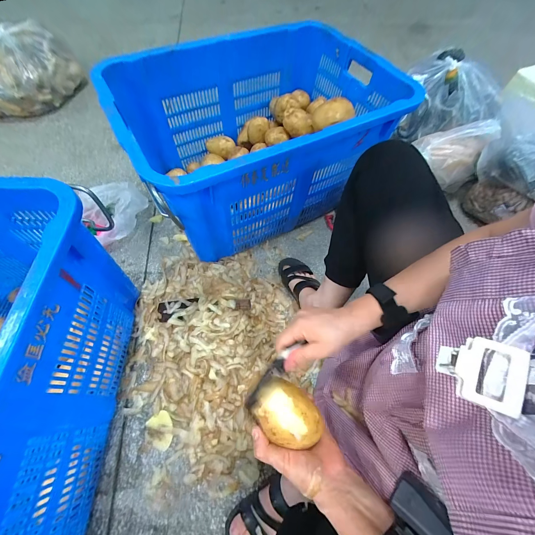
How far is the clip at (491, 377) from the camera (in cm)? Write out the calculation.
Endpoints: (436, 358), (534, 389)
Physical size ~ 8.2 cm
Apparent size = sqrt((534 - 436)**2 + (389 - 358)**2) = 103 px
Focal length ~ 250 px
Depth = focal length * physical size / apparent size = 250 * 8.2 / 103 = 19.9 cm
